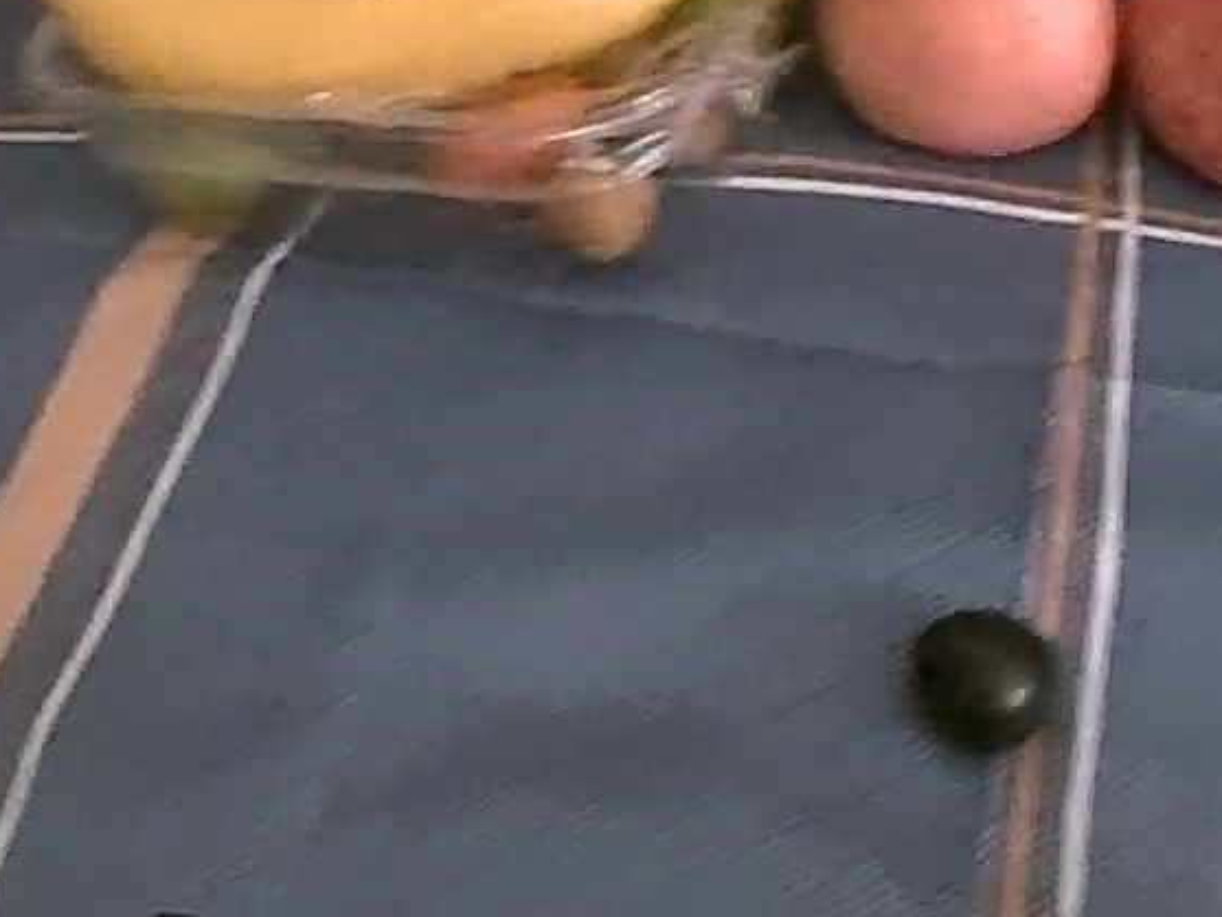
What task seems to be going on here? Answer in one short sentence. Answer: It may be picking up or sorting items on a table, but the photo doesn't make the task certain.
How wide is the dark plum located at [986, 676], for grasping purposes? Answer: About 28mm
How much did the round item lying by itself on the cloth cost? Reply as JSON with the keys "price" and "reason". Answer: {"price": null, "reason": "The price can't be told from the photo."}
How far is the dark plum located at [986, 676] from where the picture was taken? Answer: About 229mm
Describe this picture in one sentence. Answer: A dark, round, shiny object lies on a blue-grey cloth with white and orange-tan stripes, with a blurry clear container, a yellow rounded object and two pinkish-red rounded shapes along the top edge.
